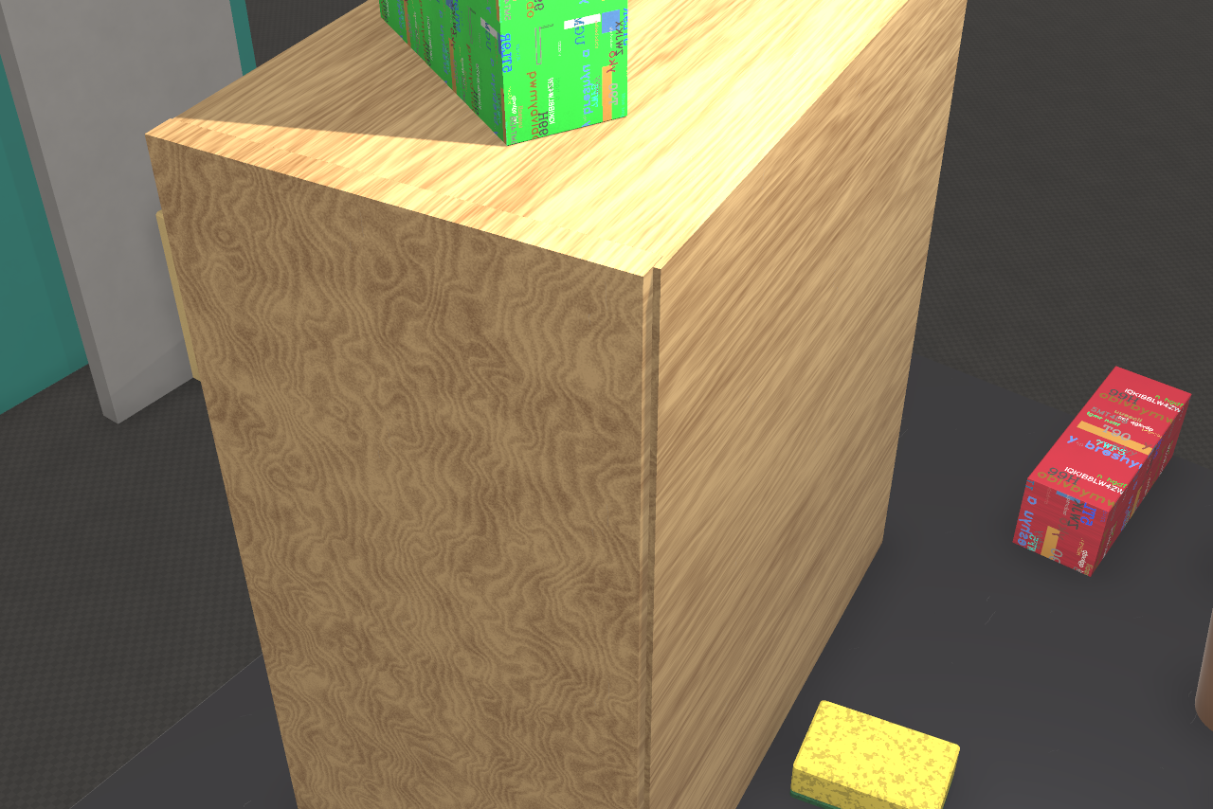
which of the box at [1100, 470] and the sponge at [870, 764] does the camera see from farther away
the box
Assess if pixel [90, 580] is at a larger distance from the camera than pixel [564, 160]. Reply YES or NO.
YES
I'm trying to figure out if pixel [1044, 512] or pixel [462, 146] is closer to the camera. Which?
pixel [462, 146]
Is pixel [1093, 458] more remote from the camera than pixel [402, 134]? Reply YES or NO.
YES
